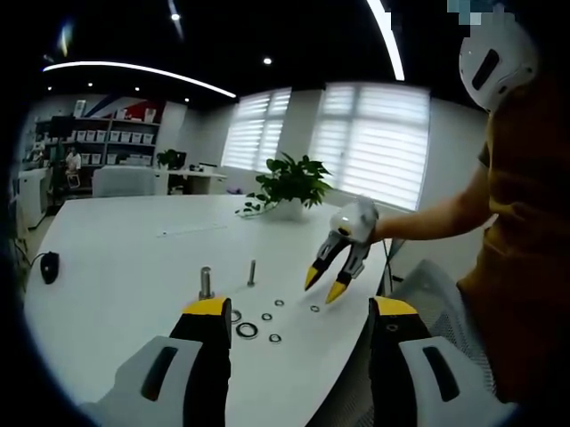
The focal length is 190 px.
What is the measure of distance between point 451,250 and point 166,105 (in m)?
5.94

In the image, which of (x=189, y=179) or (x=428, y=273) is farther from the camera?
(x=189, y=179)

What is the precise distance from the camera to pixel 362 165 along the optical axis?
7.544ft

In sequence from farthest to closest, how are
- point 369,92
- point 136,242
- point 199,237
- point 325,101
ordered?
point 325,101
point 369,92
point 199,237
point 136,242

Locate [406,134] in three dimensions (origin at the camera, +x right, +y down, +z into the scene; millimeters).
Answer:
(1441, -1060, 1909)

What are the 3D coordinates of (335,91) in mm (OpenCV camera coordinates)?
(656, -1964, 2385)

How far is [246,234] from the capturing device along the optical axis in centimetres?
68.4

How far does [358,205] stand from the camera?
315 millimetres

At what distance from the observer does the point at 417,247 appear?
1845 millimetres

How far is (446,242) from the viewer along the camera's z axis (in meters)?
1.63

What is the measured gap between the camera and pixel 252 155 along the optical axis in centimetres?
344.7

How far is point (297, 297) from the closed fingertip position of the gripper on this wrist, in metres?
0.28

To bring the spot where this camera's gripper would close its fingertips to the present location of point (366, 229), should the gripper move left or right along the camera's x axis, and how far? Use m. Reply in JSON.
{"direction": "right", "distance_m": 0.122}

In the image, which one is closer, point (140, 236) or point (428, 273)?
point (428, 273)

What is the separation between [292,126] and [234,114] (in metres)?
1.77

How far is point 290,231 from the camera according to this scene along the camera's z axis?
849 millimetres

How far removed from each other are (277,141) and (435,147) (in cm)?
250.0

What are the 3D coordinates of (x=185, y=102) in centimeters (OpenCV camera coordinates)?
(-273.1, -295.0, 357.8)

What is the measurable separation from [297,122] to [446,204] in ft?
9.65

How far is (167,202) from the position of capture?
2.728 feet

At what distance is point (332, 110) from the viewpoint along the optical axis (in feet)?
8.06

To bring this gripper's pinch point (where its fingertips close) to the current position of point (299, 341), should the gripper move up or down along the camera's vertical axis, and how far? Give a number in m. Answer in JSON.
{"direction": "down", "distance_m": 0.140}

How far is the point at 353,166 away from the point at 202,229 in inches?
86.84

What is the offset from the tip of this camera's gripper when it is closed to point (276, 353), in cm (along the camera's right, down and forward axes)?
(-2.7, 14.0, 10.9)

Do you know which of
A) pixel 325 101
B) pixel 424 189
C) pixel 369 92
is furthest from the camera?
pixel 325 101

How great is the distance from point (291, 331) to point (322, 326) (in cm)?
6.3
